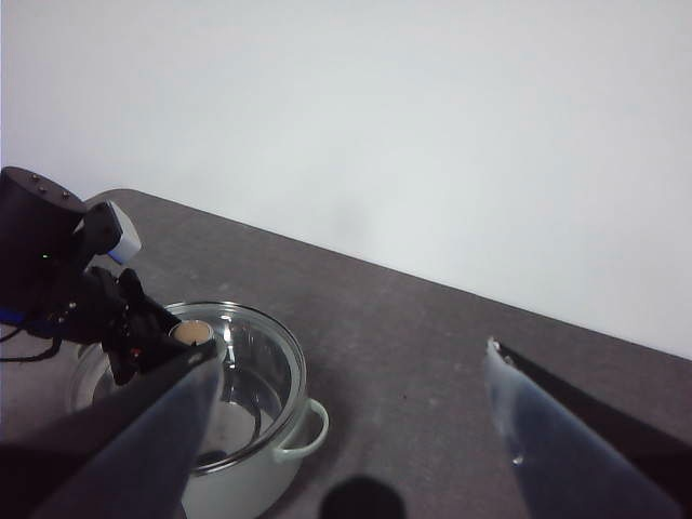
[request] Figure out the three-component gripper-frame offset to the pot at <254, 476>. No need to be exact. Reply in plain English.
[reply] To get to the pot at <254, 476>: 10 cm to the left, 29 cm down and 25 cm forward.
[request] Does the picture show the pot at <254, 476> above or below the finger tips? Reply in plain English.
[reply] In the picture, the pot at <254, 476> is below the finger tips.
